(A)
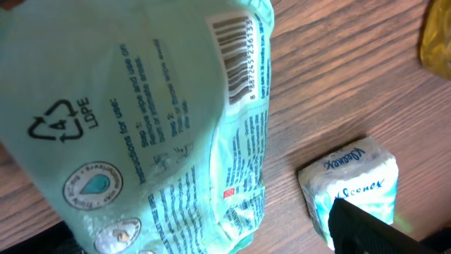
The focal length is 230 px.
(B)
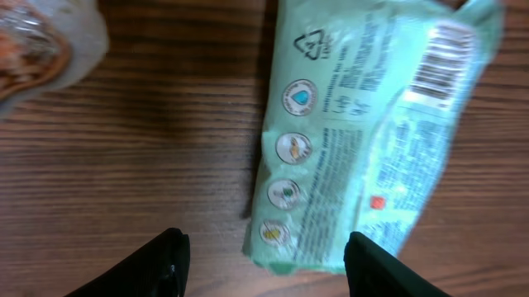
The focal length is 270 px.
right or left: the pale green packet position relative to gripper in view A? left
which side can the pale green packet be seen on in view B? right
